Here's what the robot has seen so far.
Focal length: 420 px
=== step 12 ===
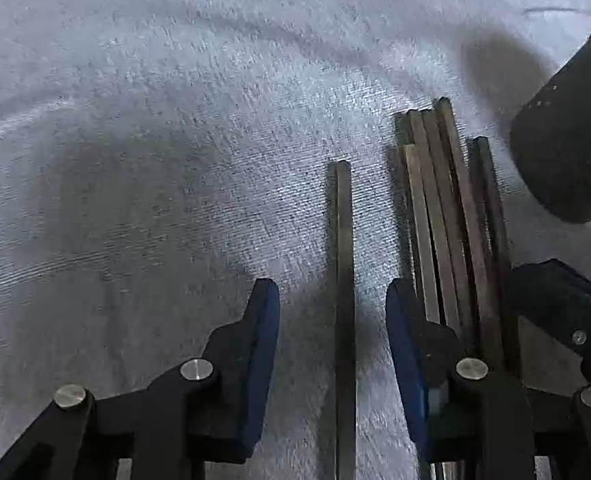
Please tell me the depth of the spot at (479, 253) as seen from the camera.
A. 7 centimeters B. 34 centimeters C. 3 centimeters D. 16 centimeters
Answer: D.
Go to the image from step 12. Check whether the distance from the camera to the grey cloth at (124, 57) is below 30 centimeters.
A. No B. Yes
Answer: B.
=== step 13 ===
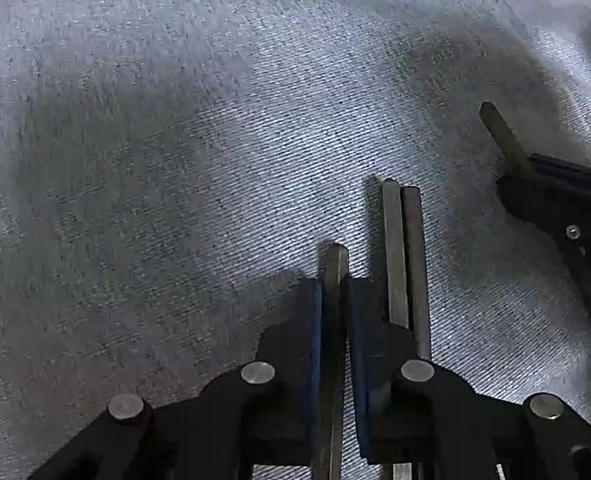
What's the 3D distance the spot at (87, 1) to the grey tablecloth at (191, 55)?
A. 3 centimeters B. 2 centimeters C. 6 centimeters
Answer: C.
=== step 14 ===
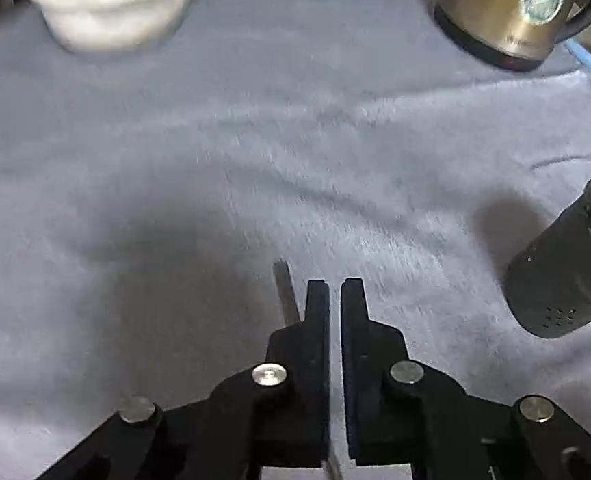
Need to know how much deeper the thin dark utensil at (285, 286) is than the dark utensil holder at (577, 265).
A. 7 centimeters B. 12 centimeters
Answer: A.
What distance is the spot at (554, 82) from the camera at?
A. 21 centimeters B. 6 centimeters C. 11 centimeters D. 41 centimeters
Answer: D.
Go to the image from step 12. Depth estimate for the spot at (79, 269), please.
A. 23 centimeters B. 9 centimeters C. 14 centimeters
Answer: C.
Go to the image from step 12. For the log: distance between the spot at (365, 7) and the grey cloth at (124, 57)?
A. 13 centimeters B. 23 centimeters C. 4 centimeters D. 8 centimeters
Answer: A.
